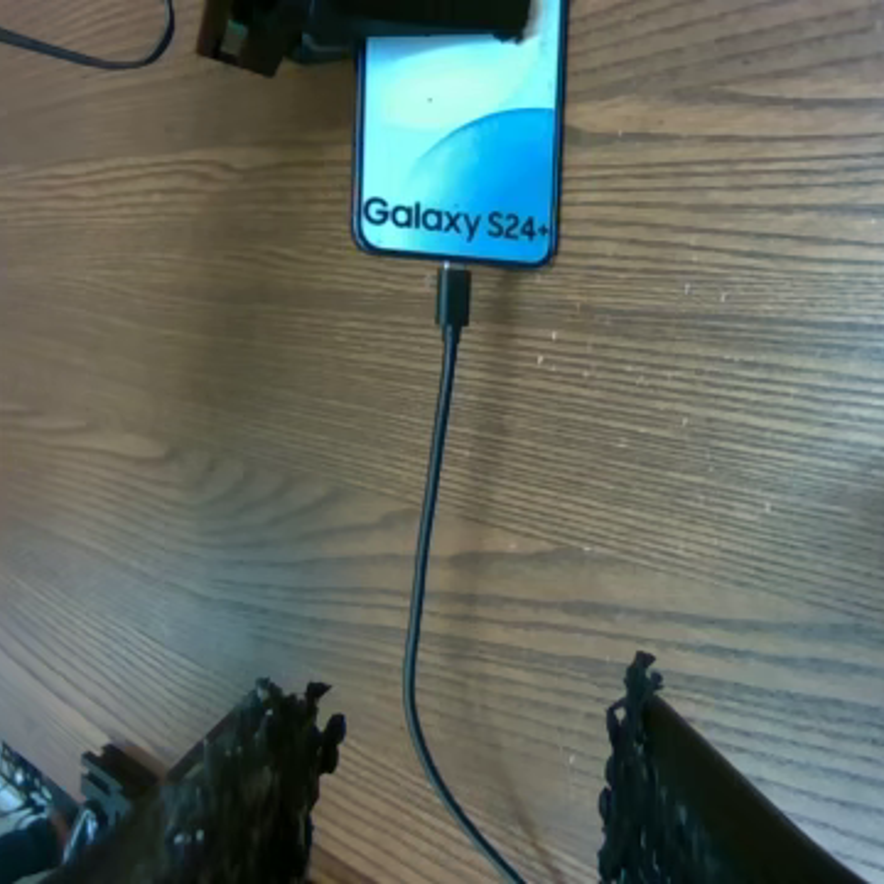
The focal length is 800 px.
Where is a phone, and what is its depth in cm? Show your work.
Position in the image: (460, 94)
Endpoints: (359, 127), (560, 134)
Size in the image = √((560 − 359)² + (134 − 127)²) = 201 px
Physical size ≈ 7.5 cm
Distance = focal length × physical size / size in the image = 800 × 7.5 / 201 = 29.9 cm
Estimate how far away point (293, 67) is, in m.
0.376
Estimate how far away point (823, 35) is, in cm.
23.9
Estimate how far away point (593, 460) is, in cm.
29.4
